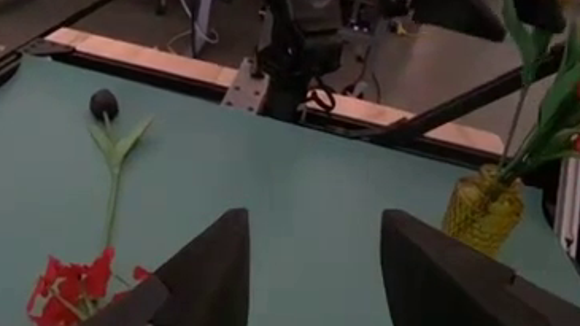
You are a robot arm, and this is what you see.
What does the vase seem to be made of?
Textured yellow glass
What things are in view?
There are red flowers, a dark tulip-like flower with a green stem, a yellow vase holding leafy stems, gripper fingers and black mechanical equipment.
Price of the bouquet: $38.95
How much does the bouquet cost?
The bouquet costs $38.95.
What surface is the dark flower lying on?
A flat, muted green tabletop
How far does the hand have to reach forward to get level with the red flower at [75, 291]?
20.6 cm.
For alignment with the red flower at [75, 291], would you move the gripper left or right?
Left.
